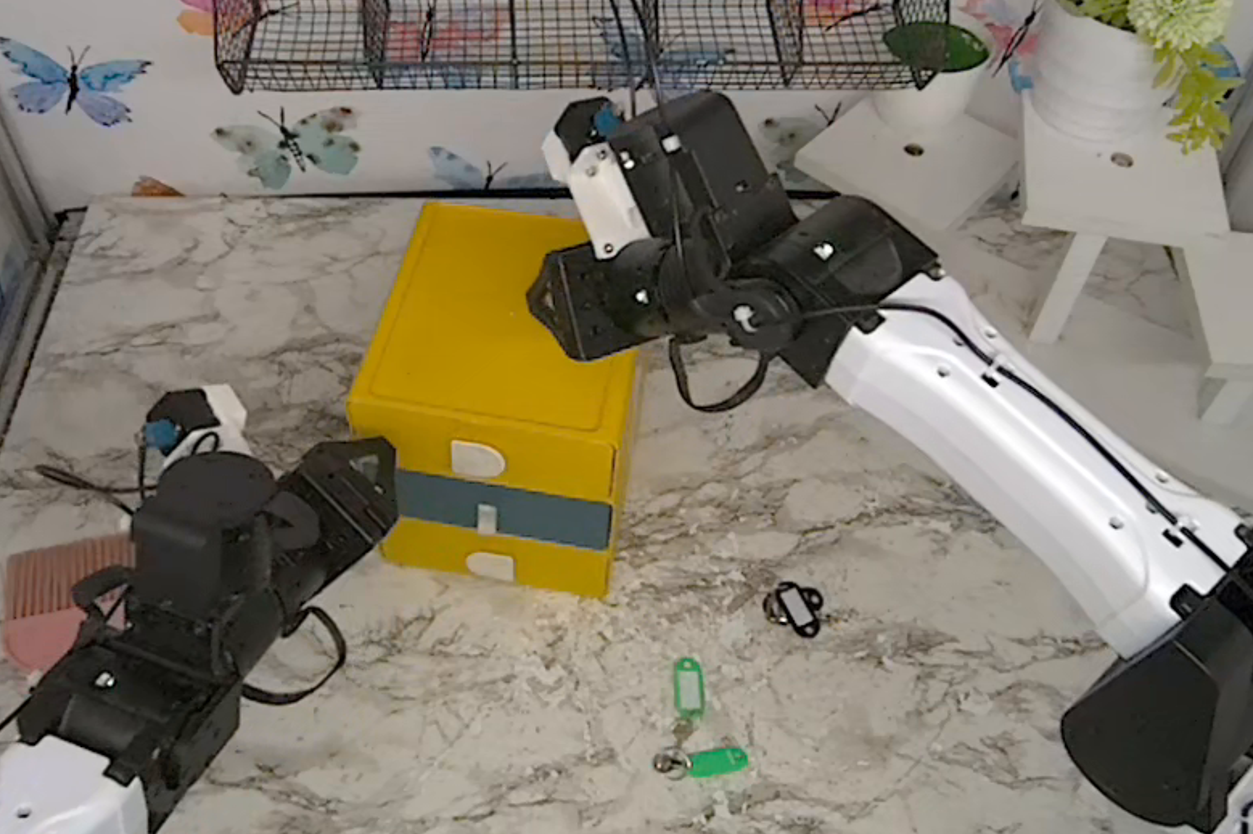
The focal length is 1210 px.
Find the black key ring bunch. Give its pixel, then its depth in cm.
(795, 605), 96.3 cm
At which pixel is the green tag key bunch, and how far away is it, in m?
(677, 762), 0.884 m
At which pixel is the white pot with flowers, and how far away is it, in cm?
(1136, 36), 86.3 cm
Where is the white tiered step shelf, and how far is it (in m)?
(1216, 349), 0.929 m
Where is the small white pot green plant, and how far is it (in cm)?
(936, 61), 103.8 cm
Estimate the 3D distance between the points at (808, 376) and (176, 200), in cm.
87.8
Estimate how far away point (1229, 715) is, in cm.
47.6
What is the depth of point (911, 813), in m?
0.86
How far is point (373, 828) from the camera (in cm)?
86.1
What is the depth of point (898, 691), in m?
0.93
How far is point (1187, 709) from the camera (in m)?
0.47
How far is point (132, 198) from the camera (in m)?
1.26
